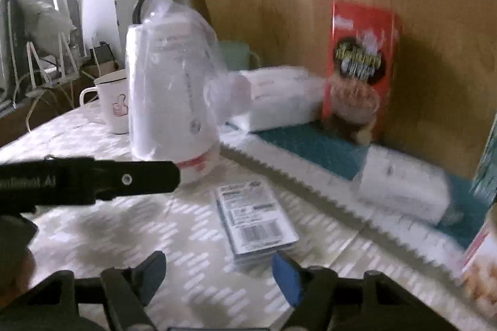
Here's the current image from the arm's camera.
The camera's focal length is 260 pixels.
Suppose wrapping paper unrolled sideways across the frame reached the white tissue pack first and the flat labelled packet at pixel <253, 221> second. Which edge, left or right, did it start at?
Right.
Would pushing the flat labelled packet at pixel <253, 221> to the right, as seen from the camera, move it toward the white tissue pack?
Yes.
